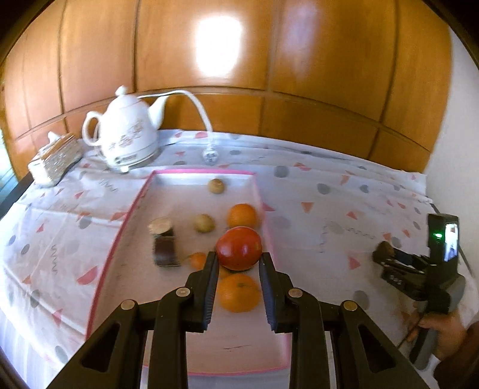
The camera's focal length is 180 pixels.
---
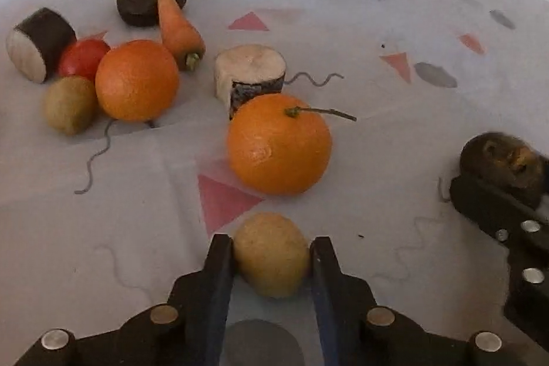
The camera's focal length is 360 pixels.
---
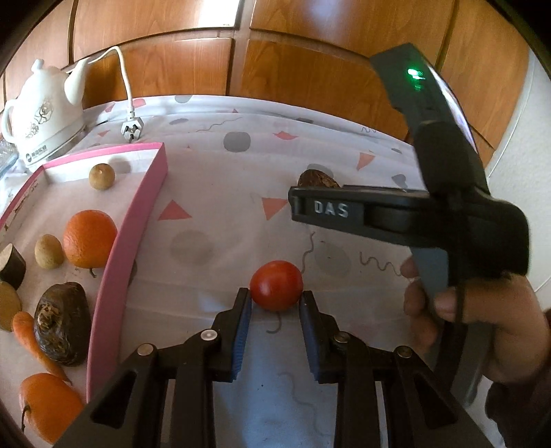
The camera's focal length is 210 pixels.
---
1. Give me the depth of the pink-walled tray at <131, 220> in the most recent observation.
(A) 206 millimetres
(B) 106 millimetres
B
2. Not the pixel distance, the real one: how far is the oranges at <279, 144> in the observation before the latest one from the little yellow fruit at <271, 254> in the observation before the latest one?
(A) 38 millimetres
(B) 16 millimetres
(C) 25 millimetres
A
